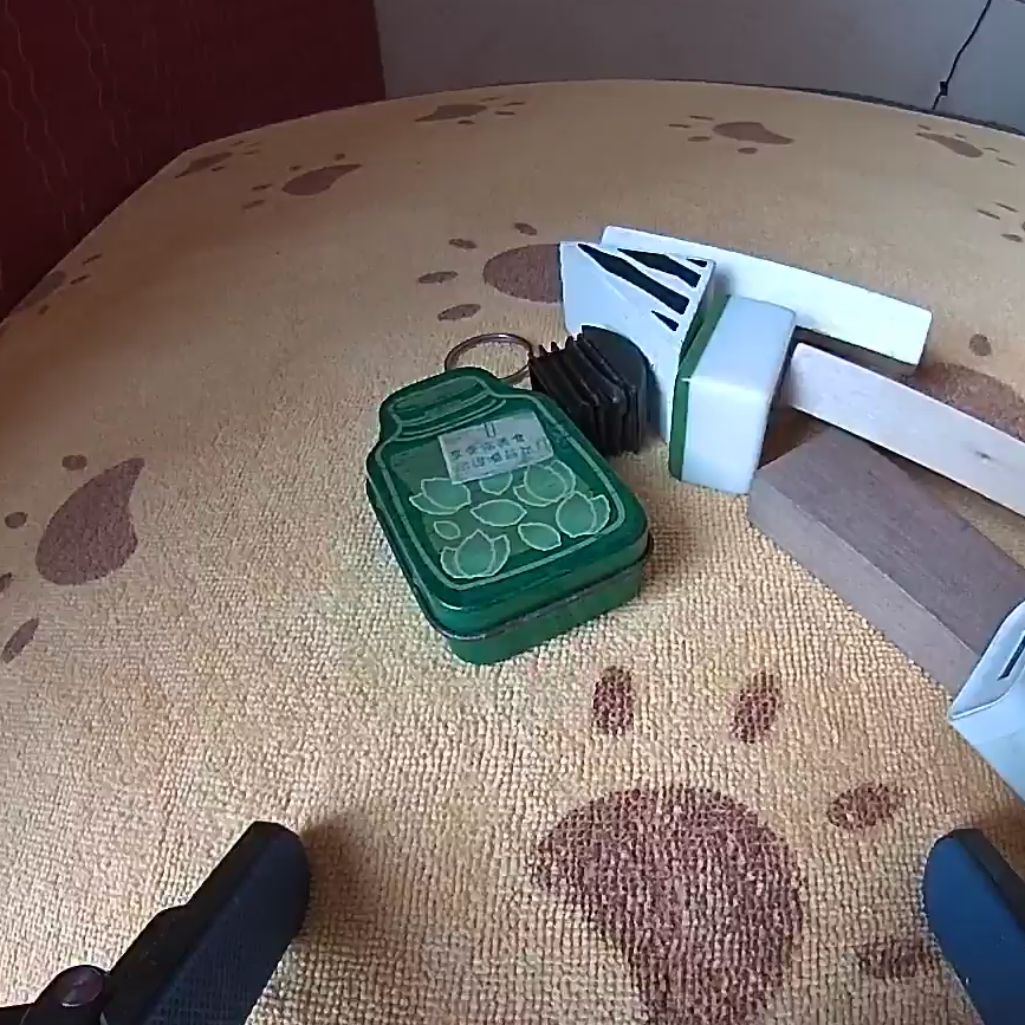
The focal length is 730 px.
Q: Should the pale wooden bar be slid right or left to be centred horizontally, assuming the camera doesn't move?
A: Left.
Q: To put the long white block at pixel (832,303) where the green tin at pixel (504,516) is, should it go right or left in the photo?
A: Left.
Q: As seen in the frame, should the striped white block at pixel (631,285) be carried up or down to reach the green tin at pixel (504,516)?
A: Down.
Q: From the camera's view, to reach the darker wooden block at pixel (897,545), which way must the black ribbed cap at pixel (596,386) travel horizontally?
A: Right.
